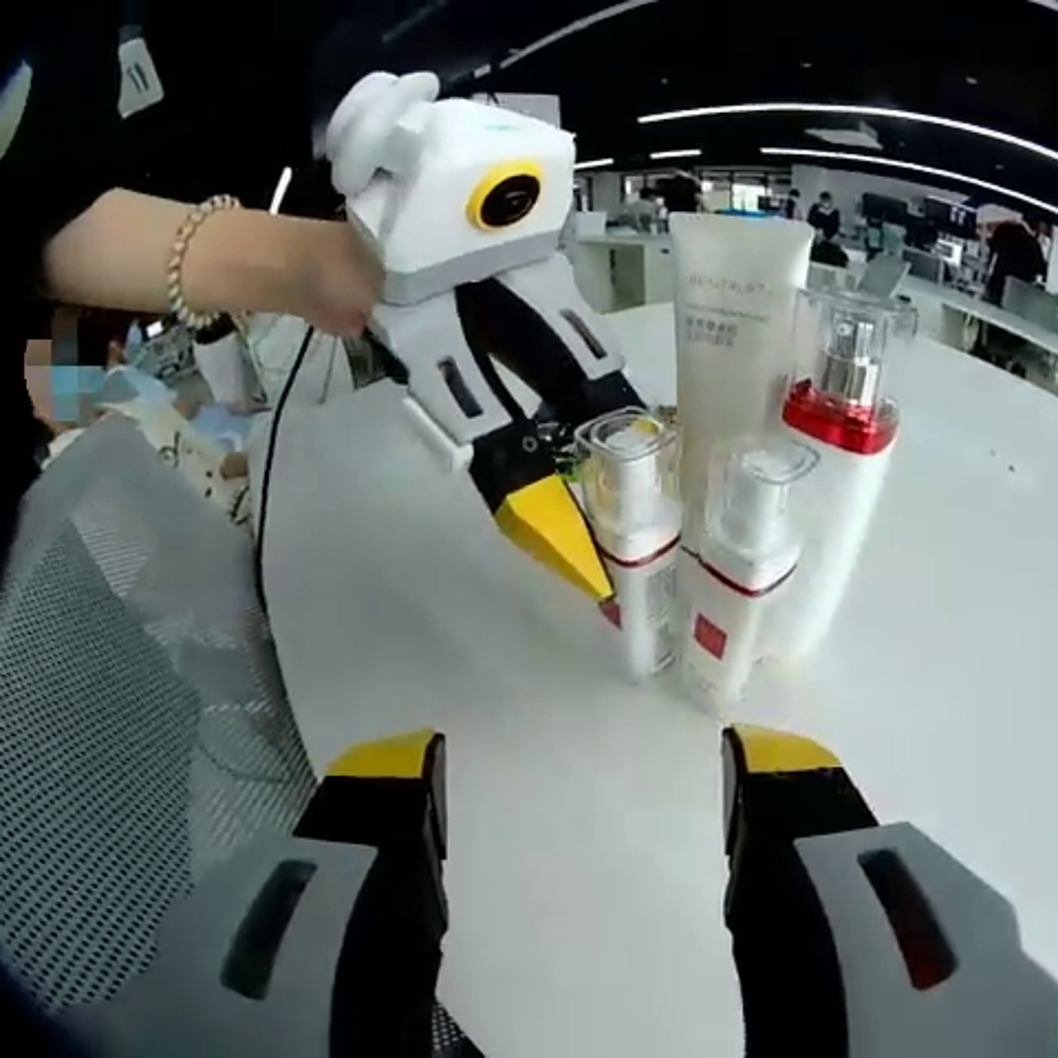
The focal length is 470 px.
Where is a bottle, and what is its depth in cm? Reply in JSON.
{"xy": [627, 446], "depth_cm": 13.7}
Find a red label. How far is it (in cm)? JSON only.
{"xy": [710, 638], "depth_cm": 16.1}
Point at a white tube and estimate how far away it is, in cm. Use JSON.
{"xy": [739, 263], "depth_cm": 14.3}
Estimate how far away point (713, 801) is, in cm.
15.8
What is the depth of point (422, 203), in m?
0.107
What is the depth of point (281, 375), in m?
1.454
